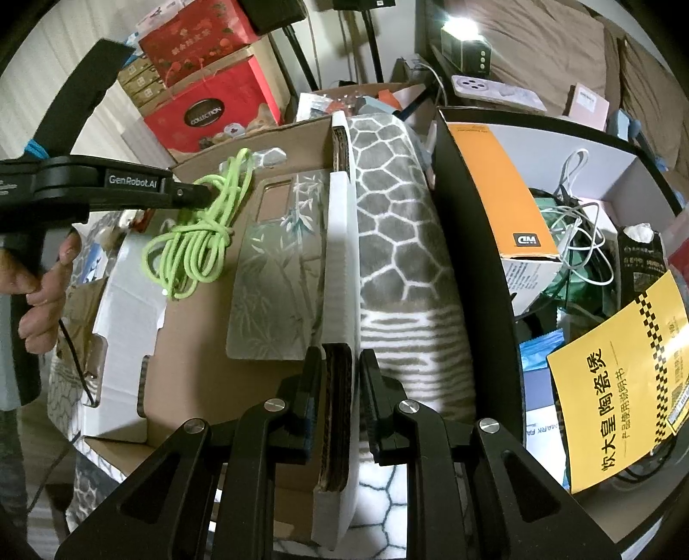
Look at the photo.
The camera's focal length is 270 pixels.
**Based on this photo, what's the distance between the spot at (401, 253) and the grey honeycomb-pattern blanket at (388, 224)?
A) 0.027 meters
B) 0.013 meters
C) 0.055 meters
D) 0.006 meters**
A) 0.027 meters

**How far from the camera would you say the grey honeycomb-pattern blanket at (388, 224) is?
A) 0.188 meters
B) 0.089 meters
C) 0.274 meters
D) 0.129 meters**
A) 0.188 meters

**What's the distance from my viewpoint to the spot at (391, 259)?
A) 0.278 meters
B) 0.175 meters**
B) 0.175 meters

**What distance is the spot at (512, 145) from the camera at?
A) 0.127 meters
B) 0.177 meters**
B) 0.177 meters

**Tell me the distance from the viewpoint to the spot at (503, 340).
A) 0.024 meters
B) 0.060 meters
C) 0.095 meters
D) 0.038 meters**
C) 0.095 meters

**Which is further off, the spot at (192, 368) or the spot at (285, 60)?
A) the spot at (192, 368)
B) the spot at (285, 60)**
B) the spot at (285, 60)

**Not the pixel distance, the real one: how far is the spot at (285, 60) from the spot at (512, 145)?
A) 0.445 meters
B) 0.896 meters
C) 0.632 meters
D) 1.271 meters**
B) 0.896 meters

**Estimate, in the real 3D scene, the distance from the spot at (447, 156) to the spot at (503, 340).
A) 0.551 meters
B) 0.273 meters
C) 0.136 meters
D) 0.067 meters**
C) 0.136 meters

